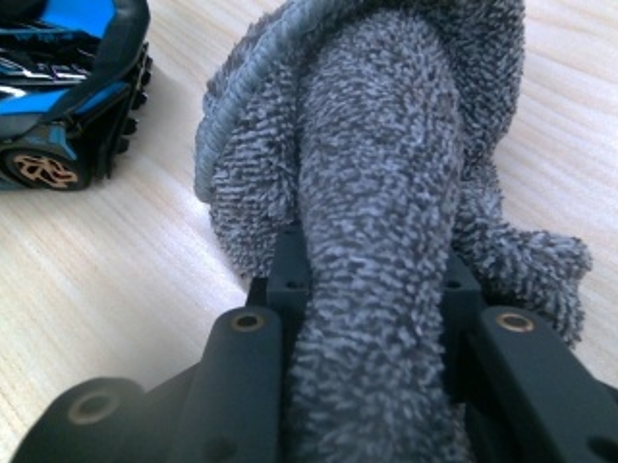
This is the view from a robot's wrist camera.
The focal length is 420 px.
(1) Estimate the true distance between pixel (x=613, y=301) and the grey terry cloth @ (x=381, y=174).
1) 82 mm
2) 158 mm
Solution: 1
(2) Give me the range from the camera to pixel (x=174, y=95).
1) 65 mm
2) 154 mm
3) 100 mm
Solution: 2
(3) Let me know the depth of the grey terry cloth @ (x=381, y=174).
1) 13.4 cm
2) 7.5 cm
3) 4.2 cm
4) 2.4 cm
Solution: 2
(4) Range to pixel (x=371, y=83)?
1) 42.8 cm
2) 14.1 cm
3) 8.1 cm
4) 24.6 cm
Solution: 3
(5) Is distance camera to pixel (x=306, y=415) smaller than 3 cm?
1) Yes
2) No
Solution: 2
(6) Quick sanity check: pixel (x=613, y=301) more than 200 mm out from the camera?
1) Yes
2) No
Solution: 2
